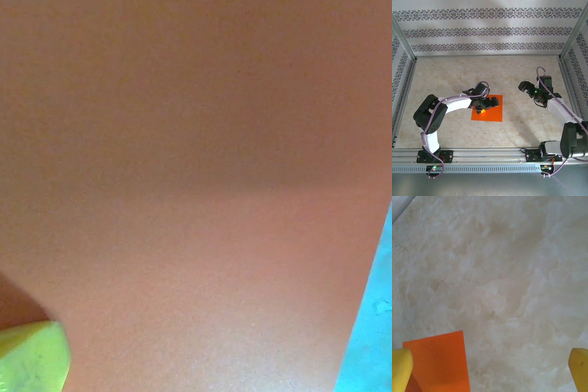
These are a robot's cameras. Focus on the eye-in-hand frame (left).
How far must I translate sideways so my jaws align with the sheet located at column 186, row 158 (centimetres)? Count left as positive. +1.6
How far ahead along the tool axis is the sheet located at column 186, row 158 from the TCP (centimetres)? 2.2
